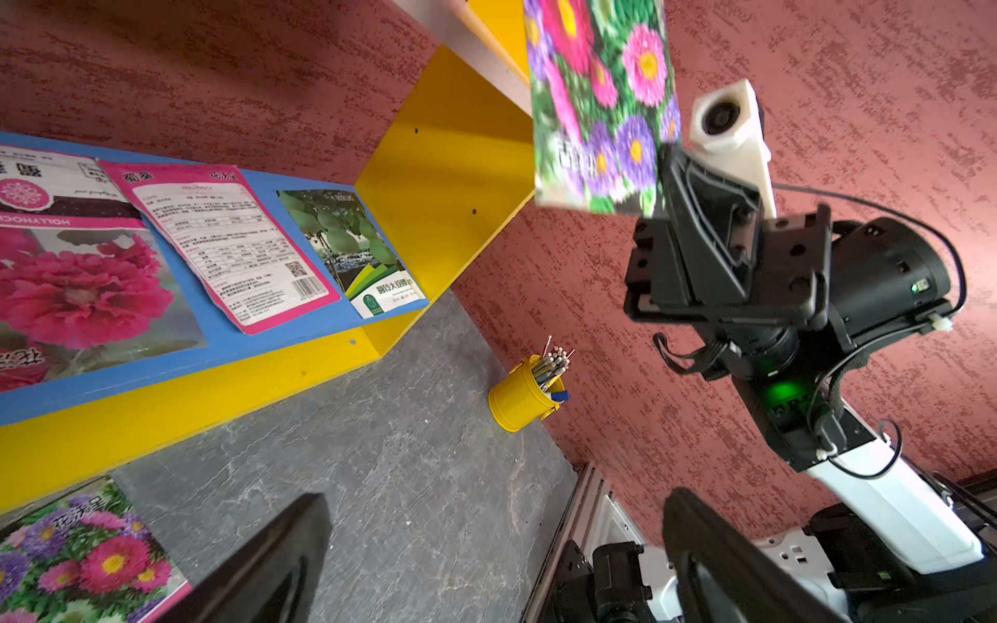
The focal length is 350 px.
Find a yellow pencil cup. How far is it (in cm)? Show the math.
Pixel: (517, 401)
Edges: (510, 373), (532, 420)
Apparent size = √((532 - 510)² + (420 - 373)²) = 52 px
Real size ≈ 8.9 cm
Distance from the camera = focal length · real size / apparent size = 350 · 8.9 / 52 = 59.9 cm
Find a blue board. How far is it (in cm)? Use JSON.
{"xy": [102, 379], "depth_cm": 20.7}
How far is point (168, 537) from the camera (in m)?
0.29
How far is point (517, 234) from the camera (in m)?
0.79
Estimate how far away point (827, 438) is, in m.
0.23
